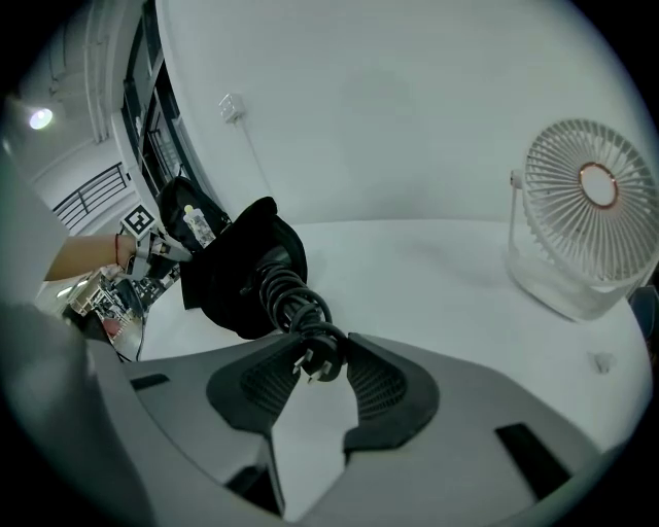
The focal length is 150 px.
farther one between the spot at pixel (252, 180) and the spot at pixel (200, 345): The spot at pixel (252, 180).
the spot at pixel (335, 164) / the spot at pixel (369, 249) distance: 0.30m.
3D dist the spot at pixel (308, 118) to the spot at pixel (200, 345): 0.59m.
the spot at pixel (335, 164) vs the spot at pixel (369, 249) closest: The spot at pixel (369, 249).
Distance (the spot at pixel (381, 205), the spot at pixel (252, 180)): 0.53m.
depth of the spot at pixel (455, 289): 0.15m.
